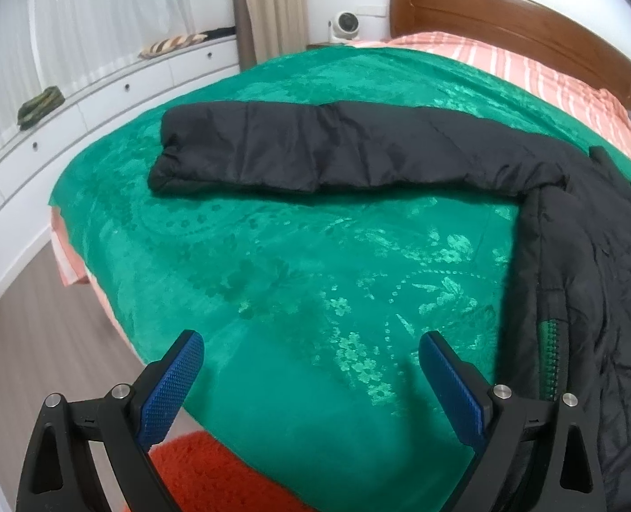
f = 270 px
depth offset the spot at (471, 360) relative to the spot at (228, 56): -1.566m.
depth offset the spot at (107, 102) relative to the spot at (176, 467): 1.091m.
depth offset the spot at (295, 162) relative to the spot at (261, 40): -1.428m.
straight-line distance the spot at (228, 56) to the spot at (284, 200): 2.222m.
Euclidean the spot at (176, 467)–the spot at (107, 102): 2.008m.
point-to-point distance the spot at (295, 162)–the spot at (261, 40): 2.196m.
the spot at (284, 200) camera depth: 0.258m.
